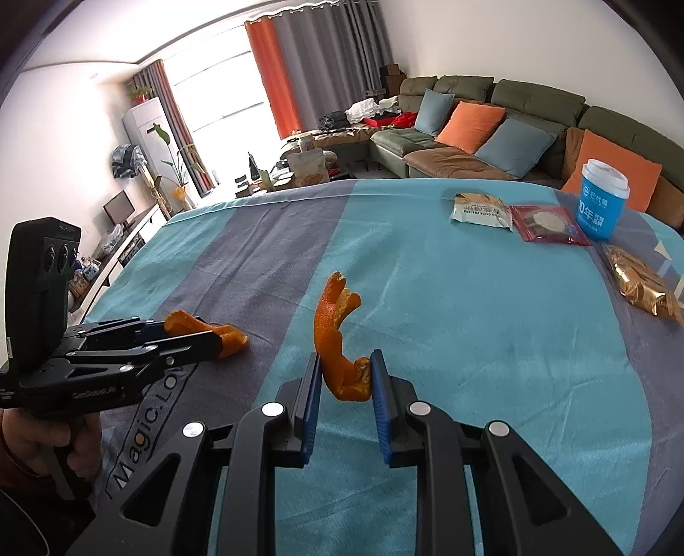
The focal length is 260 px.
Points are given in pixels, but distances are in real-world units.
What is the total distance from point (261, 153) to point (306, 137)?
220.7 cm

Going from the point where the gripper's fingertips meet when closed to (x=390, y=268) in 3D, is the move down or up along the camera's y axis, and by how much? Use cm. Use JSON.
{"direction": "up", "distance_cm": 5.7}

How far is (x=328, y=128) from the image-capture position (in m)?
2.398

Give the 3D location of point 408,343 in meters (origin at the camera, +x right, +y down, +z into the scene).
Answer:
(0.037, 0.028, 0.149)

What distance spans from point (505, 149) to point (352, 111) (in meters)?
1.990

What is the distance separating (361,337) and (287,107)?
12.037 feet

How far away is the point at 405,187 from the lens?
0.278m

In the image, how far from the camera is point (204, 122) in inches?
107.83

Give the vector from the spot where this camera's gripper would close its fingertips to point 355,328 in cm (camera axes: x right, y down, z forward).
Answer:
(0.6, -1.6, 3.6)

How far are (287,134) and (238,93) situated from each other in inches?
40.64

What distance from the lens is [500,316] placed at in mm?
145

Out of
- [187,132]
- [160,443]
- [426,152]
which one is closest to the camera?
[160,443]

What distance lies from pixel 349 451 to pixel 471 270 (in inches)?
5.77

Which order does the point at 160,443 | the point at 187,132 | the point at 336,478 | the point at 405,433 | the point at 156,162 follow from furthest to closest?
the point at 187,132 > the point at 156,162 > the point at 160,443 > the point at 336,478 > the point at 405,433

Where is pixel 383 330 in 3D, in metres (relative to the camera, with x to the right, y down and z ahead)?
(0.024, 0.021, 0.159)

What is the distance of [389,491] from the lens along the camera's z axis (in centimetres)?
9.3

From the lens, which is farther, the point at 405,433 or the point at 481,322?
the point at 481,322

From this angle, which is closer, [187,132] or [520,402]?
[520,402]

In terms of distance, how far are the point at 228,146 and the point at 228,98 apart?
0.762 metres

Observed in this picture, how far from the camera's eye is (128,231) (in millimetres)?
1821

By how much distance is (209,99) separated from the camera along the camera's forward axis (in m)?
2.527

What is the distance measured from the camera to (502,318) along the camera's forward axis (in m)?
0.144

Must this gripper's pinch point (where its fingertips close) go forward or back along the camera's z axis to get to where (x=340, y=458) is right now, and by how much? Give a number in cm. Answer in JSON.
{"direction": "back", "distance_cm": 2.0}

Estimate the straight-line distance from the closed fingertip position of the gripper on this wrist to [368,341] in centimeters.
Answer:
3.1

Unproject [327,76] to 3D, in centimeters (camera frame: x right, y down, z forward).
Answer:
(-22.5, -287.2, 254.5)

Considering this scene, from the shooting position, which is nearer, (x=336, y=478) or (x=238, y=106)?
(x=336, y=478)

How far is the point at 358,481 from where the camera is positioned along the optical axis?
9.9 cm
